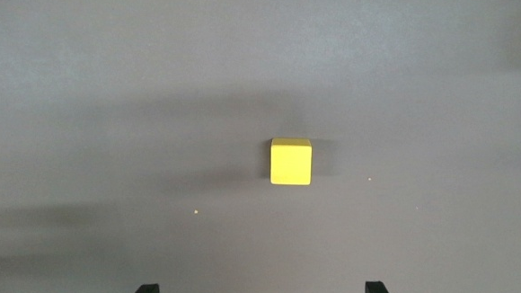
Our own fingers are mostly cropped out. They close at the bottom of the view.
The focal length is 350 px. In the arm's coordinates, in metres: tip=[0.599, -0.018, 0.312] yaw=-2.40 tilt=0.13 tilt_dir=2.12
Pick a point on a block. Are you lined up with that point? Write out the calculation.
Block: pixel (292, 162)
Going straight down, the gripper lands at: (280, 158)
Offset right in the picture ≈ 0.015 m
Offset up in the picture ≈ -0.004 m
Picture right, in the arm's axes = (cos(yaw), sin(yaw)) = (cos(-2.40), sin(-2.40)) = (-0.737, -0.675)
Picture up, in the arm's axes = (-sin(yaw), cos(yaw)) = (0.675, -0.737)
Move = offset right × picture right + offset up × picture up = 0.015 × (-0.737, -0.675) + (-0.004) × (0.675, -0.737) = (-0.014, -0.007) m
Target = tip + move = (0.599, -0.018) + (-0.014, -0.007) = (0.585, -0.025) m
Length of the move = √((-0.014)² + (-0.007)²) = 0.016 m
Lined up (within 0.02 m)? 0.016 < 0.02, so yes
